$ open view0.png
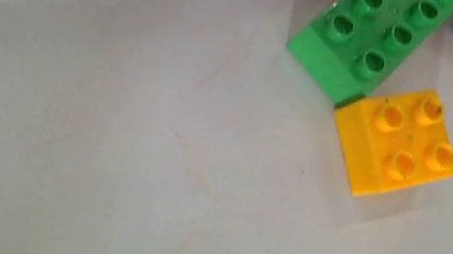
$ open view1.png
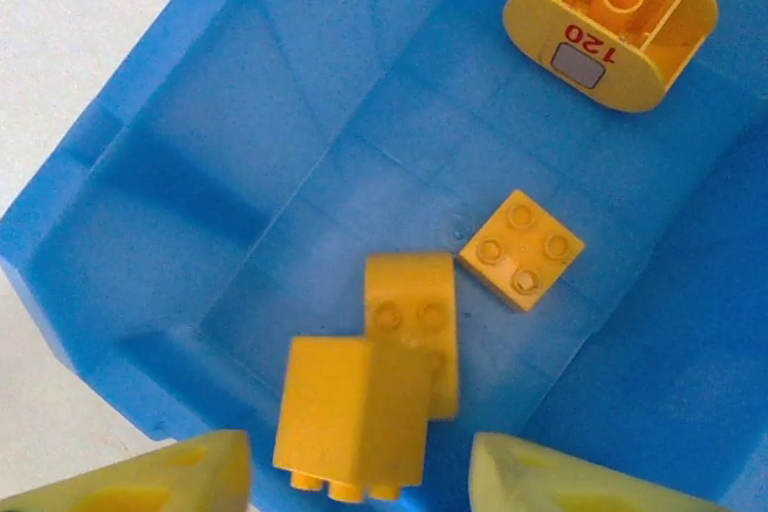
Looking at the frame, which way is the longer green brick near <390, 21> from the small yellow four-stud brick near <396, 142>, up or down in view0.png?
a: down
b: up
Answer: b
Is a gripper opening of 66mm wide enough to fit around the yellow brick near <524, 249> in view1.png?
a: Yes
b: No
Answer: a
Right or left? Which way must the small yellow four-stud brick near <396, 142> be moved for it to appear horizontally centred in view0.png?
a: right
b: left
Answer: b
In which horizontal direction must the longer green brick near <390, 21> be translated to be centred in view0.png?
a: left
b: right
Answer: a
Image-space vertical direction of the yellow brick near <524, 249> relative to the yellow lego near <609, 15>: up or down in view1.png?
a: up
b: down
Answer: b
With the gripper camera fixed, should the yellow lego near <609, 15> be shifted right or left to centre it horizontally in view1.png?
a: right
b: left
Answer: b
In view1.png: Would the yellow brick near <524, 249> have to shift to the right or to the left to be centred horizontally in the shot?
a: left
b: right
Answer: a
